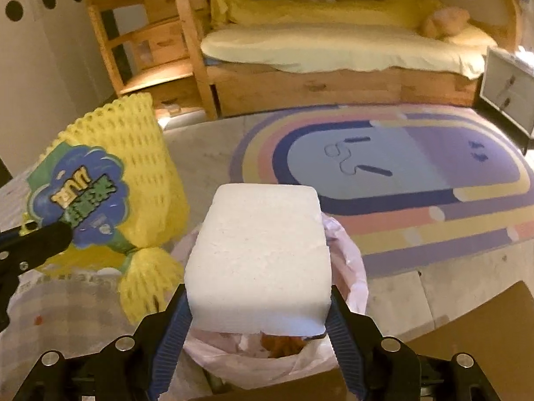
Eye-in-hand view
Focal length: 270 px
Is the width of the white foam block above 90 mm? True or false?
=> false
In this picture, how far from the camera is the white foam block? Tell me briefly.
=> I'd say 116 mm.
